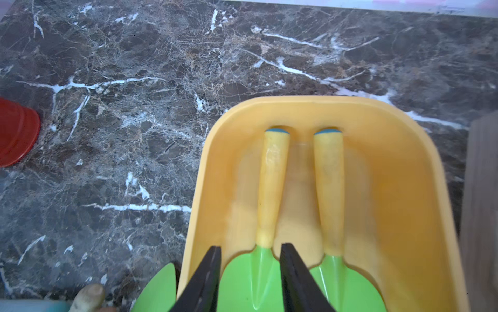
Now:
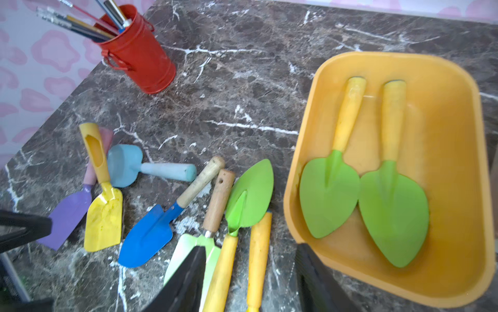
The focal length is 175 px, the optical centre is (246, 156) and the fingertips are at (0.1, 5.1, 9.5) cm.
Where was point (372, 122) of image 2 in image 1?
[307, 183]
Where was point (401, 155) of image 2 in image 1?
[347, 236]
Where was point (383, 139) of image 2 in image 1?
[321, 222]
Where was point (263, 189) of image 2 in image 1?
out of view
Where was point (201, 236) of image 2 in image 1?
out of view
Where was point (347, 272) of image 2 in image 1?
out of view
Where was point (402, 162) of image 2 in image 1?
[350, 242]
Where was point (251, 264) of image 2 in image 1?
out of view
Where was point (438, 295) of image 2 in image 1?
out of view
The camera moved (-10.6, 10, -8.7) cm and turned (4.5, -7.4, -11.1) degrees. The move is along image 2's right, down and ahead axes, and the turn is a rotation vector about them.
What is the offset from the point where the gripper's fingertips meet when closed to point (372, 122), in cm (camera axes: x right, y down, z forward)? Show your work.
Same point in image 1: (307, 183)
Lens distortion: small
Without the rotation = (307, 183) rotated by (-4.5, 7.4, 11.1) degrees = (327, 214)
Shift in y = 214 - 122 = 92 px
Pixels from centre = 214 - 156 = 58 px
Depth = (focal length * move down - pixels from centre * move ahead) / shift = (175 * 10 - 58 * (-8.7)) / 92 = (1750 - (-504.6)) / 92 = 2254.6 / 92 = 24.5 cm
Right of the camera ≈ 17.7 cm
Down from the camera ≈ -4.5 cm
From the fingertips = (right, down, depth) - fingertips = (17.7, -4.5, 24.5) - (0.1, 5.1, 9.5) = (17.6, -9.6, 15.0) cm
Between the fingers? no
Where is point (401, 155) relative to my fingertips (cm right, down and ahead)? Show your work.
Same point in image 1: (347, 236)
Lens distortion: small
Without the rotation = (347, 236) rotated by (-4.5, 7.4, 11.1) degrees = (364, 284)
Shift in y = 284 - 155 = 129 px
Pixels from centre = 284 - 156 = 128 px
Depth = (focal length * move down - pixels from centre * move ahead) / shift = (175 * 10 - 128 * (-8.7)) / 129 = (1750 - (-1113.6)) / 129 = 2863.6 / 129 = 22.2 cm
Right of the camera = (x - centre x) * depth / focal length = (401 - 246) * 22.2 / 175 = 19.7 cm
Down from the camera = (y - centre y) * depth / focal length = (155 - 156) * 22.2 / 175 = -0.1 cm
From the fingertips = (right, down, depth) - fingertips = (19.7, -0.1, 22.2) - (0.1, 5.1, 9.5) = (19.6, -5.2, 12.7) cm
Between the fingers? no
